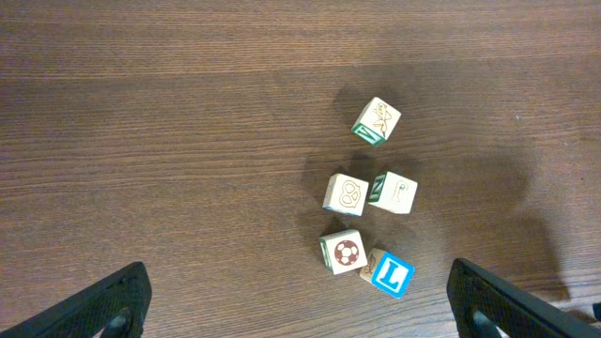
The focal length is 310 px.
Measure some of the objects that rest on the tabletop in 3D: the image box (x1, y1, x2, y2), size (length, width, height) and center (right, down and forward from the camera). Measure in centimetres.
- white wooden block: [360, 249, 415, 299], [3.8, 3.0, 3.2], [7.4, 9.1, 27.3] cm
- white wooden block: [323, 174, 369, 216], [3.3, 3.2, 3.2], [3.9, 2.5, 28.0] cm
- white wooden block: [352, 97, 401, 146], [3.3, 3.3, 3.2], [7.0, -4.4, 29.5] cm

